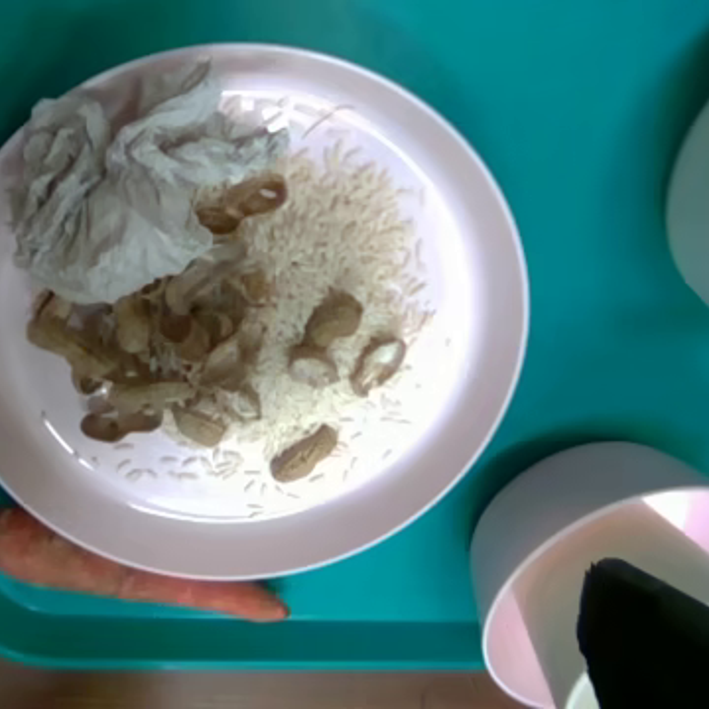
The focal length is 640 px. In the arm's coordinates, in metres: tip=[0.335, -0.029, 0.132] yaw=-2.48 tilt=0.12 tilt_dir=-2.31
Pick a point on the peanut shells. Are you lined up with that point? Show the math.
Peanut shells: pixel (180, 343)
Going straight down, the gripper lands at: (236, 328)
Error right in the image ≈ -0.016 m
Error up in the image ≈ -0.005 m
Image right, in the arm's axes = (cos(yaw), sin(yaw)) = (cos(-2.48), sin(-2.48)) = (-0.789, -0.614)
Image up, in the arm's axes = (-sin(yaw), cos(yaw)) = (0.614, -0.789)
Move = error right × image right + error up × image up = -0.016 × (-0.789, -0.614) + (-0.005) × (0.614, -0.789) = (0.010, 0.014) m
Target = tip + move = (0.335, -0.029) + (0.010, 0.014) = (0.345, -0.015) m
Length of the move = √(0.010² + 0.014²) = 0.017 m
Lined up (within 0.02 m)? 0.017 < 0.02, so yes
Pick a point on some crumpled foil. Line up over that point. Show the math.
Crumpled foil: pixel (121, 166)
Going straight down, the gripper lands at: (236, 328)
Error right in the image ≈ -0.029 m
Error up in the image ≈ 0.046 m
Image right, in the arm's axes = (cos(yaw), sin(yaw)) = (cos(-2.48), sin(-2.48)) = (-0.789, -0.614)
Image up, in the arm's axes = (-sin(yaw), cos(yaw)) = (0.614, -0.789)
Move = error right × image right + error up × image up = -0.029 × (-0.789, -0.614) + 0.046 × (0.614, -0.789) = (0.051, -0.018) m
Target = tip + move = (0.335, -0.029) + (0.051, -0.018) = (0.386, -0.047) m
Length of the move = √(0.051² + (-0.018)²) = 0.054 m
Already lined up (within 0.02 m)? 0.054 ≥ 0.02, so no
